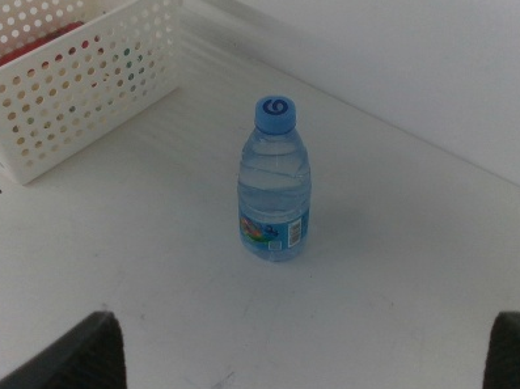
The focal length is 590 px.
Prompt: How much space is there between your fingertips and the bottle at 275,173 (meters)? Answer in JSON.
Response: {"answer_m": 0.357}

